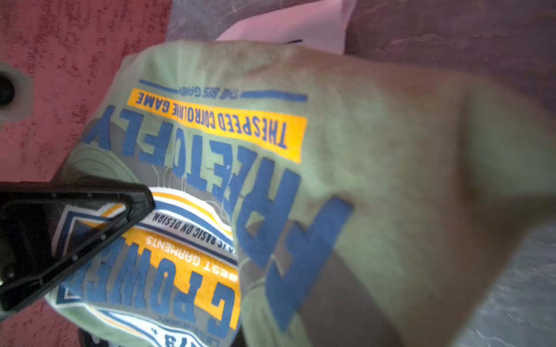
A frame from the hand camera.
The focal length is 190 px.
Depth estimate for the surface at (131, 148), please. (Unit: centimeters)
Answer:
Roughly 14.3 centimeters
How much farther away does the surface at (74, 149) sit than the surface at (290, 297)? (Unit: centimeters)
Answer:
Roughly 7.4 centimeters
How far away does the surface at (54, 77) sit from the point where this was shot? (Unit: centimeters)
Answer:
Roughly 39.6 centimeters
In this picture, how far from the camera is the surface at (217, 243)? (Unit: centimeters)
Answer:
Roughly 13.9 centimeters
Has the surface at (310, 331) got more than 13 centimeters of space between it and the camera?
Answer:
No
How distant is the surface at (74, 149) from the surface at (217, 243)? (Unit: centimeters)
Answer:
Roughly 12.6 centimeters
What's the camera depth reading for the surface at (242, 159)? (Unit: centimeters)
Answer:
Roughly 11.4 centimeters
